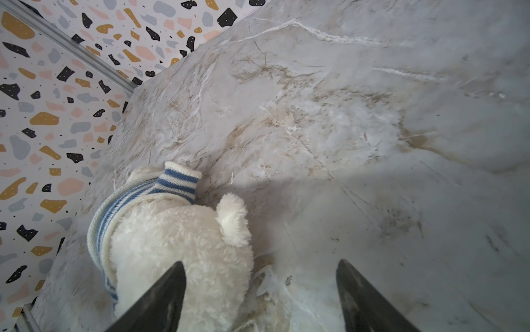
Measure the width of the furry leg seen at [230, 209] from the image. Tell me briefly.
roughly 26 millimeters
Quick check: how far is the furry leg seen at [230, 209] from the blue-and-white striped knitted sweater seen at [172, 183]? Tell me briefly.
Estimated: 122 millimeters.
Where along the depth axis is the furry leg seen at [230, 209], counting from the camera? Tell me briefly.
It's about 168 millimeters away.
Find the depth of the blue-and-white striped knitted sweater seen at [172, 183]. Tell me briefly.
It's about 248 millimeters away.
